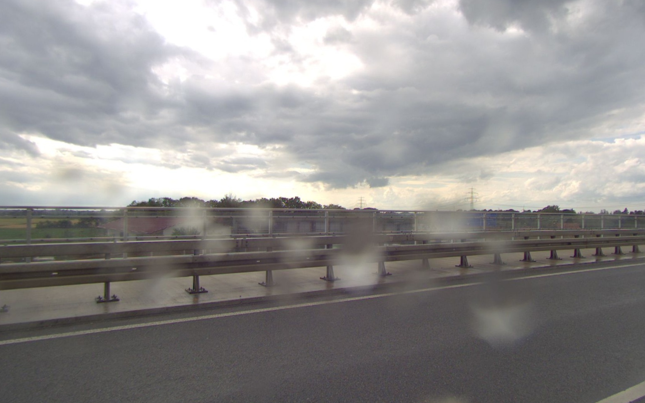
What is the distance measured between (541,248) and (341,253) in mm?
9593

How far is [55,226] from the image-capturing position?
808 centimetres

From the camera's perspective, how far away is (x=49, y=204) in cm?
806

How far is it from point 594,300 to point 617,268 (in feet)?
15.9

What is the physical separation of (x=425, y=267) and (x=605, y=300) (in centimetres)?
336

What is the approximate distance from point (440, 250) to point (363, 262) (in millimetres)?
1757

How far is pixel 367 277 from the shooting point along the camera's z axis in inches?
314

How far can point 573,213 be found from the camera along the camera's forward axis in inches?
770

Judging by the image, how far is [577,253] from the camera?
12760 millimetres

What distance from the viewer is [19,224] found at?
25.7 feet

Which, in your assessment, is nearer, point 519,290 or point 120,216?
point 519,290

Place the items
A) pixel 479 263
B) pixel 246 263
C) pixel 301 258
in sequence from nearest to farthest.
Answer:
pixel 246 263, pixel 301 258, pixel 479 263

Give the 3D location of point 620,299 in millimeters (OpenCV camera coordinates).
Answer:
(4911, 1557, 7060)

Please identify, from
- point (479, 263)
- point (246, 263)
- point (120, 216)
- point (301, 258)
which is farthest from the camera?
point (479, 263)

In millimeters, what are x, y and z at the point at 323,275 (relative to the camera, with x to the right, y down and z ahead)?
(4, 1378, 7945)

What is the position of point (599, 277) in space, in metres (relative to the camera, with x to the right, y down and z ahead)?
(5.84, 1.55, 9.03)

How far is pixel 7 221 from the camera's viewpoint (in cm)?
766

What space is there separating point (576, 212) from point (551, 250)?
7580 mm

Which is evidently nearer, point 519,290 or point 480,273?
point 519,290

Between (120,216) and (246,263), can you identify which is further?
(120,216)

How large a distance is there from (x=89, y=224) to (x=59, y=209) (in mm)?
642

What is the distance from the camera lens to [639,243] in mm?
17687

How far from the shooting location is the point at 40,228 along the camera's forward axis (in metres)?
7.98
